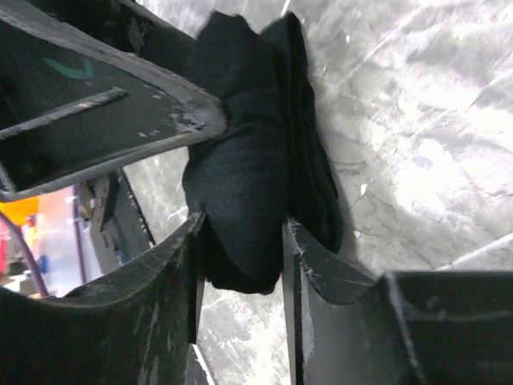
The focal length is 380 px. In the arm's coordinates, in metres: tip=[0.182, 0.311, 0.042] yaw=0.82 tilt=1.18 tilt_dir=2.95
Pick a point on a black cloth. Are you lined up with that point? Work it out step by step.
Black cloth: at (258, 179)
Spot straight below the gripper: (247, 222)
Offset right in the picture ≈ 0.013 m
Offset up in the picture ≈ 0.017 m
Picture right, in the arm's axes = (cos(yaw), sin(yaw)) = (cos(0.82), sin(0.82)) = (0.682, 0.731)
Picture up, in the arm's axes = (-sin(yaw), cos(yaw)) = (-0.731, 0.682)
Move = offset right · picture right + offset up · picture up = 0.013 · (0.682, 0.731) + 0.017 · (-0.731, 0.682) = (-0.004, 0.021) m
Goal = tip + move = (0.182, 0.311) + (-0.004, 0.021) = (0.178, 0.332) m
Length of the move = √((-0.004)² + 0.021²) = 0.021 m
Lined up (within 0.02 m)? 0.021 ≥ 0.02, so no
